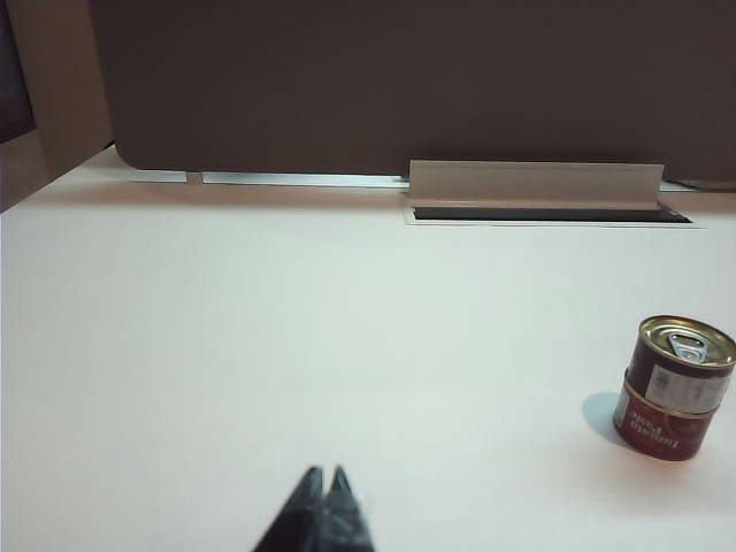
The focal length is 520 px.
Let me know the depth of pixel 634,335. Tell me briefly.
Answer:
Relative to the camera, pixel 634,335 sits at a depth of 0.461 m.
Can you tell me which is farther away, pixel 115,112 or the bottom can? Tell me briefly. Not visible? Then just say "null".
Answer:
For pixel 115,112 versus the bottom can, the deeper object is pixel 115,112.
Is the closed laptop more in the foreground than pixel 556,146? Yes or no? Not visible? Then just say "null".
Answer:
null
